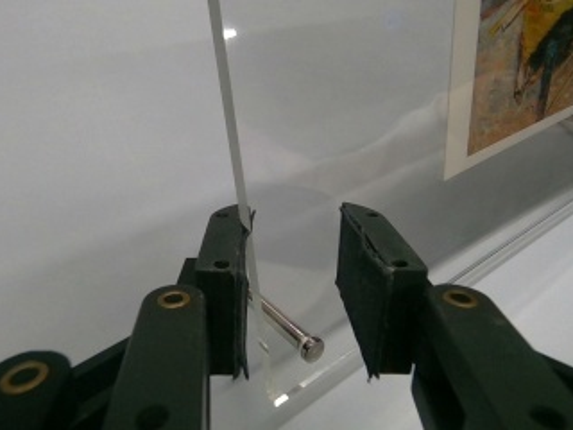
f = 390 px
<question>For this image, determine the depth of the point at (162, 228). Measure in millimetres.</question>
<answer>The point at (162, 228) sits 166 millimetres from the camera.</answer>
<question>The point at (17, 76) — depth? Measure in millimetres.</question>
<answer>The z-distance from the camera to the point at (17, 76) is 201 millimetres.</answer>
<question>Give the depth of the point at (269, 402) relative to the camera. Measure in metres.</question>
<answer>The point at (269, 402) sits 0.128 metres from the camera.</answer>
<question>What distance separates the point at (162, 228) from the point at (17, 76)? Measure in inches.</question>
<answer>The vector from the point at (162, 228) to the point at (17, 76) has a length of 5.1 inches.</answer>
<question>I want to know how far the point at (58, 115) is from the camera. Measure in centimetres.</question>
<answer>From the lens, the point at (58, 115) is about 19.0 centimetres away.</answer>
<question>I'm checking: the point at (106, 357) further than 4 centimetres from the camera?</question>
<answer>Yes.</answer>
